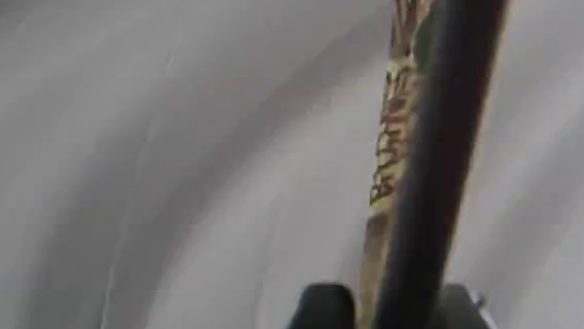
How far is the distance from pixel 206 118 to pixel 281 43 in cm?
15.7

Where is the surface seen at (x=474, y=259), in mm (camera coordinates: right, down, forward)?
(292, 153, 1464)

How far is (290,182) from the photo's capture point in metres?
1.39

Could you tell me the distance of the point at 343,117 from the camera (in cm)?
134.2

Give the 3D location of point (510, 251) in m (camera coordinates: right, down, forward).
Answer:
(0.350, 0.140, 1.459)

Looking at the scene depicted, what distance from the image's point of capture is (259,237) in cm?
142.8

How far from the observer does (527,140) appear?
1.38m

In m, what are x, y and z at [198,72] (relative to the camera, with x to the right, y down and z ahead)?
(-0.131, -0.130, 1.311)

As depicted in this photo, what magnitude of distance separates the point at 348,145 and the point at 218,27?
0.850 ft

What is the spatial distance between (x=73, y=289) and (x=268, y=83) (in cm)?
44.4

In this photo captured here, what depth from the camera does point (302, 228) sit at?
1425mm

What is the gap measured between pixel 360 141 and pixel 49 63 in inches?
17.73

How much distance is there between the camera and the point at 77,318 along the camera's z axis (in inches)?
57.69

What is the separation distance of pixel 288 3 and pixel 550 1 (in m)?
0.37

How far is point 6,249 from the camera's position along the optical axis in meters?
1.42

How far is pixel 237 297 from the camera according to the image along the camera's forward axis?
57.95 inches

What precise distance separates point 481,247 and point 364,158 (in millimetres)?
251

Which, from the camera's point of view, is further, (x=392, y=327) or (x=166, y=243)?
(x=166, y=243)

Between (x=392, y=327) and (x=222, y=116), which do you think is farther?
(x=222, y=116)

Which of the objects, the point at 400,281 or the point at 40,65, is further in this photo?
the point at 40,65

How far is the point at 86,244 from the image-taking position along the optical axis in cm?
141.9
